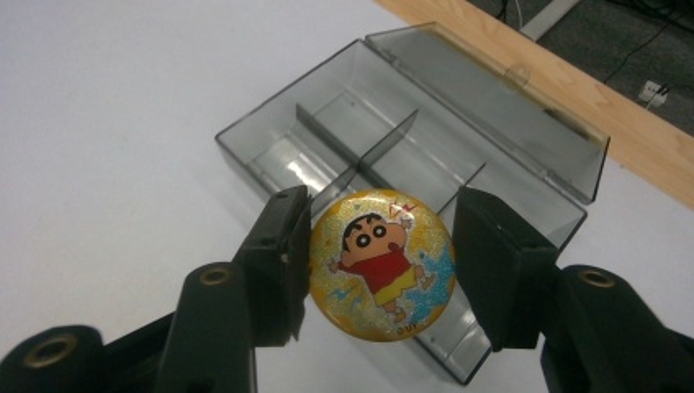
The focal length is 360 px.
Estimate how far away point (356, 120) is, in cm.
26.7
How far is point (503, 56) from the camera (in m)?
0.341
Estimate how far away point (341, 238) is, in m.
0.089
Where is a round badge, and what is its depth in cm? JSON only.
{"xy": [382, 248], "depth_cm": 8.8}
